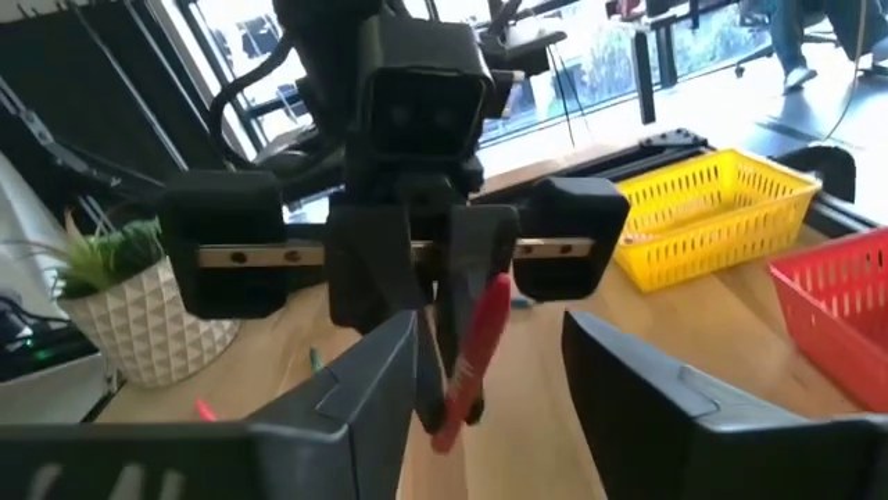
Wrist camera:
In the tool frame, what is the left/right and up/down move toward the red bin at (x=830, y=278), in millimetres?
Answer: 225 millimetres right, 58 millimetres down
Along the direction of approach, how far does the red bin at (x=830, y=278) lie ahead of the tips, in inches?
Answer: 6.3 inches
